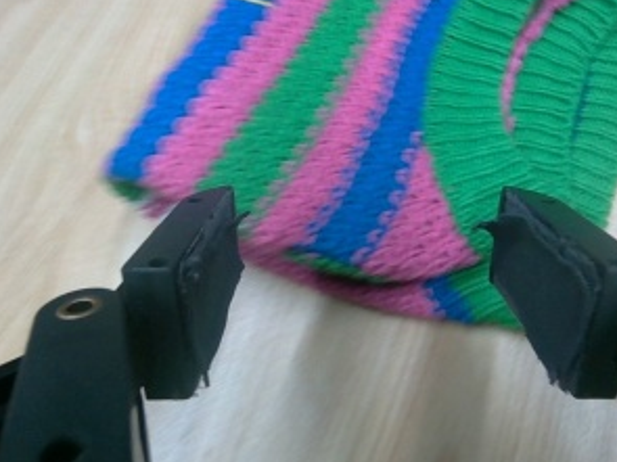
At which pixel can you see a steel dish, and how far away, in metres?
No steel dish in view
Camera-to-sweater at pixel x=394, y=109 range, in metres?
0.134 m
